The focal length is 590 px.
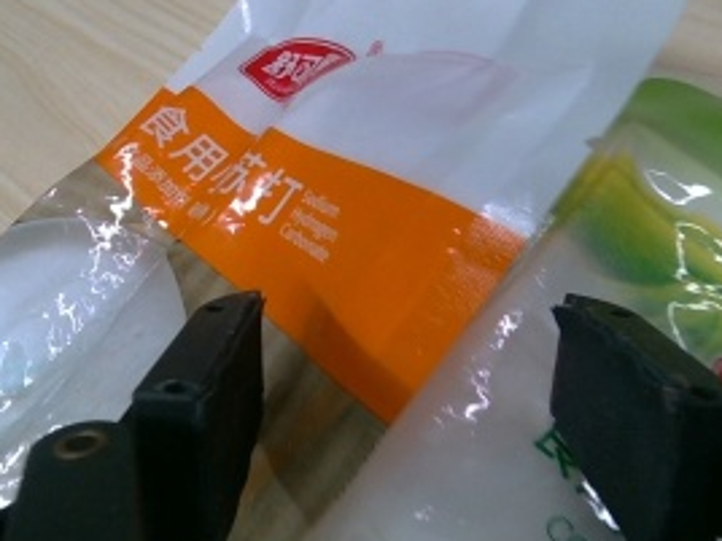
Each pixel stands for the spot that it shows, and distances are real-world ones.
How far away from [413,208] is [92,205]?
0.095 meters

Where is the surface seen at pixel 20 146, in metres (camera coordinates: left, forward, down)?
(0.125, 0.213, -0.045)

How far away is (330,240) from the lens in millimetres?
116

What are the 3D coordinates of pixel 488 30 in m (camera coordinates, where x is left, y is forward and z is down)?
(-0.027, 0.125, -0.050)

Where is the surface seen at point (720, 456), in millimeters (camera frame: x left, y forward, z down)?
(-41, 66, 21)

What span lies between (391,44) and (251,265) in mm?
67

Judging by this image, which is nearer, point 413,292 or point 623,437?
point 623,437

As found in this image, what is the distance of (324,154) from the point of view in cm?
13.0

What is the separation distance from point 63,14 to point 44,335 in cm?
15.3

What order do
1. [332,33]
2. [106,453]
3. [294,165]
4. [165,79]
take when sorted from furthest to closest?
[165,79], [332,33], [294,165], [106,453]

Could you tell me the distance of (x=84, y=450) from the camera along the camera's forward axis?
0.064 m

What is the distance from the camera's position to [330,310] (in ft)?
0.358

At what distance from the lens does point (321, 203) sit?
12.2 centimetres

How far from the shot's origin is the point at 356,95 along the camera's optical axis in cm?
13.6

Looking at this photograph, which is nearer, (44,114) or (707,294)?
(707,294)

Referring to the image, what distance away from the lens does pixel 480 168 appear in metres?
0.102

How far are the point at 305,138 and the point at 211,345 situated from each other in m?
0.070

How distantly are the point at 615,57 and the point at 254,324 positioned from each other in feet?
0.238

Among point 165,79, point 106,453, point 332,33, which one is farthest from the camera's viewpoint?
point 165,79

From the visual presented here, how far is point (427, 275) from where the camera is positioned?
3.95 inches

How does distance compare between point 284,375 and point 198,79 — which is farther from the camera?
point 198,79

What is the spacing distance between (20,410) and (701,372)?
0.135 m

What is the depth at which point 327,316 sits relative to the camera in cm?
10.9
